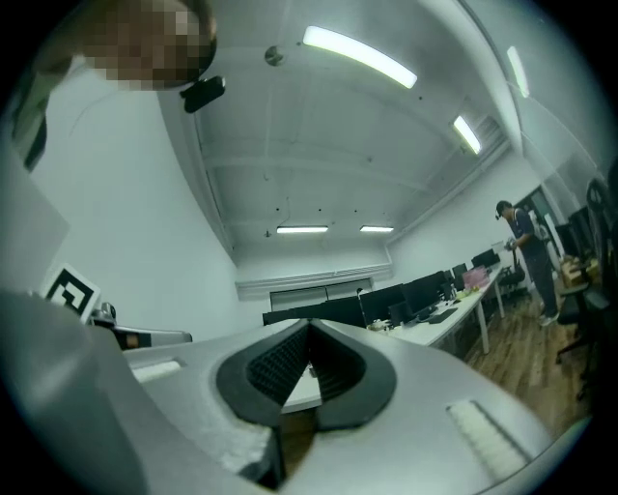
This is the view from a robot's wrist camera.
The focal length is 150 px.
depth from camera for pixel <224, 211>
(Unit: feet)
About 9.9 feet from the camera.
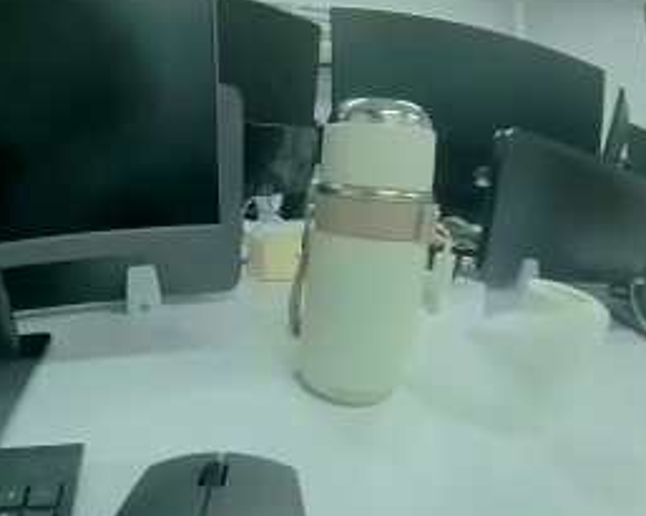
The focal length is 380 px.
depth from camera for pixel <202, 237>
(Unit: feet)
About 0.8 feet from the camera.
